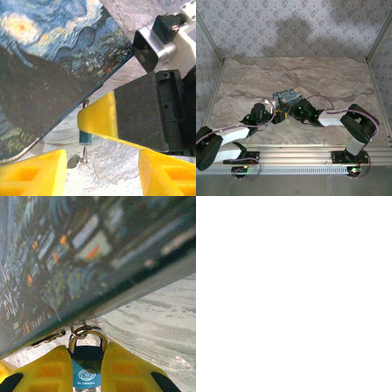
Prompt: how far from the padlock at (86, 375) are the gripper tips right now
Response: 12 mm

